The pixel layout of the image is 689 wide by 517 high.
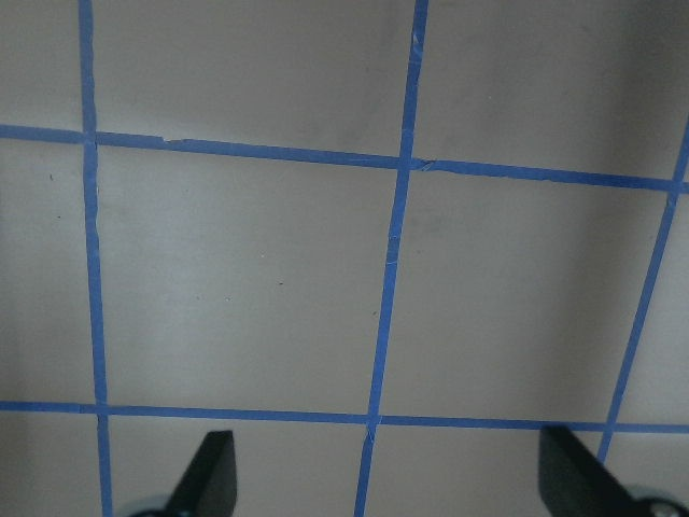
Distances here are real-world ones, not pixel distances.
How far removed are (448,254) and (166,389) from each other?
0.277 metres

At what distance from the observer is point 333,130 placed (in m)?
0.396

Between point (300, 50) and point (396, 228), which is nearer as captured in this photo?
point (300, 50)

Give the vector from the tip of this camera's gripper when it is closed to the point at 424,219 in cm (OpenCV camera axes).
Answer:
(5.4, -9.1, 26.1)

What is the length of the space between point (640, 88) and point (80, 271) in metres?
0.481

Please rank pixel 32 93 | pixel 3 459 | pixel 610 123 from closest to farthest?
1. pixel 32 93
2. pixel 610 123
3. pixel 3 459

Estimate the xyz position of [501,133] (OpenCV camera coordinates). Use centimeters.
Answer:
(12.5, -10.2, 40.6)

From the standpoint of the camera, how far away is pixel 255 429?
46.6 centimetres

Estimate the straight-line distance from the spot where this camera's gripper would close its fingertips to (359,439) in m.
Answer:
0.338

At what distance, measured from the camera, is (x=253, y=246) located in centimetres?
41.7

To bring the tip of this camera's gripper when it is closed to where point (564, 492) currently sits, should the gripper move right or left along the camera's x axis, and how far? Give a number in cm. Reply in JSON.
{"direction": "right", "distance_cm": 4.3}

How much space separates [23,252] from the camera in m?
0.404

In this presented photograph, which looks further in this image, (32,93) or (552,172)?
(552,172)

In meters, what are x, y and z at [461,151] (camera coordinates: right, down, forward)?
(0.093, -0.087, 0.407)

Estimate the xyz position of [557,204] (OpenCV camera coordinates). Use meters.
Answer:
(0.179, -0.046, 0.426)

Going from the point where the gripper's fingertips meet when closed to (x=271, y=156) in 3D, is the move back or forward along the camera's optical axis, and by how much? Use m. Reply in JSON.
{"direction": "forward", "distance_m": 0.238}

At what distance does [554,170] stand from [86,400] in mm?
453

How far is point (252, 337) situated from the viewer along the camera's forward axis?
44.0 cm

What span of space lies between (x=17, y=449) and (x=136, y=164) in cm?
29.0

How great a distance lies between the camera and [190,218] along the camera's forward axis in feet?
1.334

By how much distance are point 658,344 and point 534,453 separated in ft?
0.521

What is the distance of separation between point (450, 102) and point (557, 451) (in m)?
0.318

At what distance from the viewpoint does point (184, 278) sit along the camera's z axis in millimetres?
420

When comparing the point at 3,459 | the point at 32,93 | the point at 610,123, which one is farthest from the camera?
the point at 3,459

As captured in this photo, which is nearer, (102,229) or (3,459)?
(102,229)

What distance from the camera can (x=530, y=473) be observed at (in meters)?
0.504

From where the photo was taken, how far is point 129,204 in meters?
0.400
